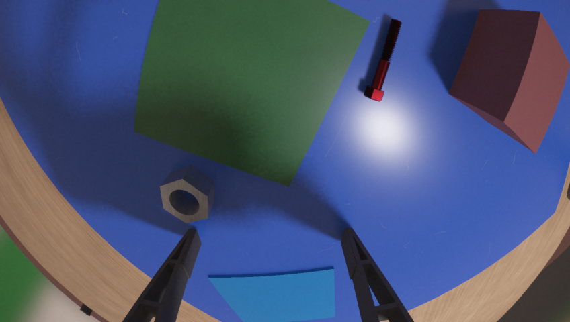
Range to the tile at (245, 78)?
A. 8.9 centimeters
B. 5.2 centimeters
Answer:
A
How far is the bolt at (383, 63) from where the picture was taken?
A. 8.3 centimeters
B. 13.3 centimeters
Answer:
A
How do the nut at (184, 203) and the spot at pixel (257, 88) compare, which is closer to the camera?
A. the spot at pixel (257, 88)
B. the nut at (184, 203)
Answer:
A
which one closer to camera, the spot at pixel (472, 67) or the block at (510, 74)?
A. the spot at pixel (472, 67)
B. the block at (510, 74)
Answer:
B
